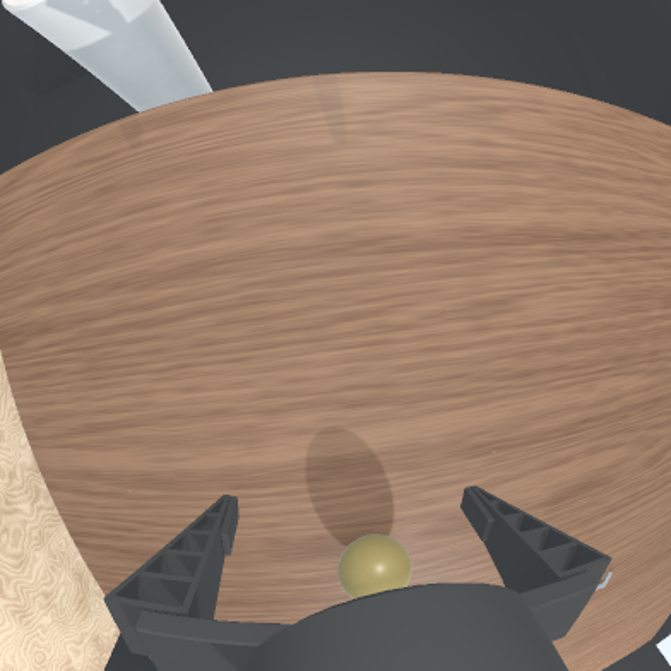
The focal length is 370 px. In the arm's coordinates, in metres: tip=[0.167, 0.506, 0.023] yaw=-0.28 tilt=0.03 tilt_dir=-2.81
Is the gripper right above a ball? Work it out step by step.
Ball: at (374, 565)
Going straight down, the gripper lands at: (339, 424)
Offset right in the picture ≈ 0.020 m
Offset up in the picture ≈ -0.068 m
Picture right, in the arm's axes = (cos(yaw), sin(yaw)) = (cos(-0.28), sin(-0.28)) = (0.961, -0.276)
Picture up, in the arm's axes = (-sin(yaw), cos(yaw)) = (0.276, 0.961)
Move = offset right × picture right + offset up × picture up = 0.020 × (0.961, -0.276) + (-0.068) × (0.276, 0.961) = (0.000, -0.071) m
Goal = tip + move = (0.167, 0.506) + (0.000, -0.071) = (0.167, 0.435) m
Length of the move = √(0.000² + (-0.071)²) = 0.071 m
Lined up (within 0.02 m)? 0.071 ≥ 0.02, so no
